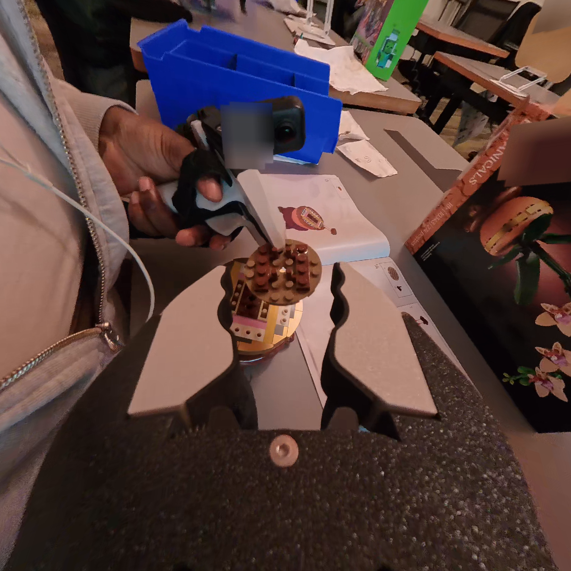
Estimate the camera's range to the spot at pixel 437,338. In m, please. Roughly 0.286 m.
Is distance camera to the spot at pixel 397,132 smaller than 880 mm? yes
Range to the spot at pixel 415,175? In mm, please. Somewhere near 516 mm.
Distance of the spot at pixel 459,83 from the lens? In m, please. Its depth is about 1.649 m.
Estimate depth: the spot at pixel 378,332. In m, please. That's 0.083 m.
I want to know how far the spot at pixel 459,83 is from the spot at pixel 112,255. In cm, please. Best guess: 240.9 cm.
